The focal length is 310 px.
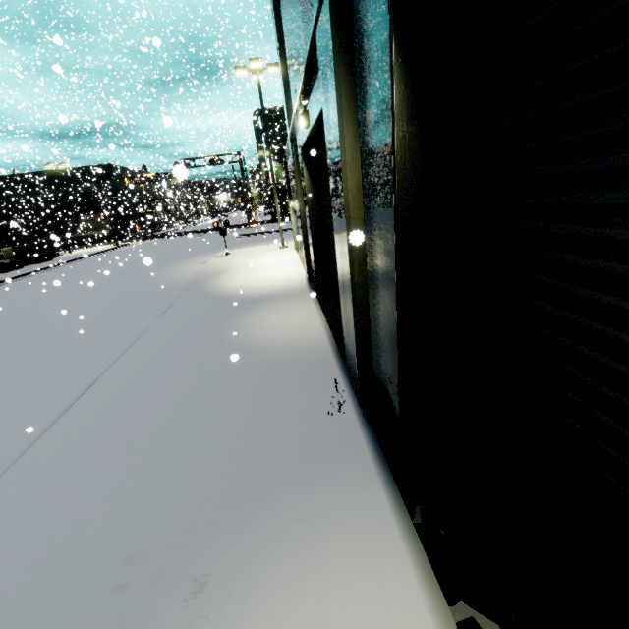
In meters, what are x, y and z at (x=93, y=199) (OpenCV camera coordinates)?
(-33.06, -17.30, 47.12)

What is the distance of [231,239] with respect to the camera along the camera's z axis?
3291 cm

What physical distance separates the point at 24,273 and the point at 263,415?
96.3 ft

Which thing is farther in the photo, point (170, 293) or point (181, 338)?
point (170, 293)

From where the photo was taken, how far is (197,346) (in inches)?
295

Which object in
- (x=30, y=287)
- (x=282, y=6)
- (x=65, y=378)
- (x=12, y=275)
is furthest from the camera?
(x=12, y=275)

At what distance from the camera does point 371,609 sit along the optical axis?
2.42 metres

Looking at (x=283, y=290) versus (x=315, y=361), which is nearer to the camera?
(x=315, y=361)

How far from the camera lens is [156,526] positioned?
3.27m

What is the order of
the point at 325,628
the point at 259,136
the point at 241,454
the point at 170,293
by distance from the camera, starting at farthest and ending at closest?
1. the point at 259,136
2. the point at 170,293
3. the point at 241,454
4. the point at 325,628

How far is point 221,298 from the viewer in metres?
11.2

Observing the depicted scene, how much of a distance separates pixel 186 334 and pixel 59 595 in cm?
595

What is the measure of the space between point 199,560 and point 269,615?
853 mm

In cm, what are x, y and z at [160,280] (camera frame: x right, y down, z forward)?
(-822, -181, 1681)

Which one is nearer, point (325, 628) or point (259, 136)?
point (325, 628)

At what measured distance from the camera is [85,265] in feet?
86.5

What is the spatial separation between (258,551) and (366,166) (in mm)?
3934

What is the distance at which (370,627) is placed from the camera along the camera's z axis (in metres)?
2.32

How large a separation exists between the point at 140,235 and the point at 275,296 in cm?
5372

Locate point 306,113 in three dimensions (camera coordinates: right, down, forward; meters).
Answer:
(-0.18, -4.35, 6.80)

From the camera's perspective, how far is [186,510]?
340 centimetres

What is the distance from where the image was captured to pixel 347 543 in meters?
2.88

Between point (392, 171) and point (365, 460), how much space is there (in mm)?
3149
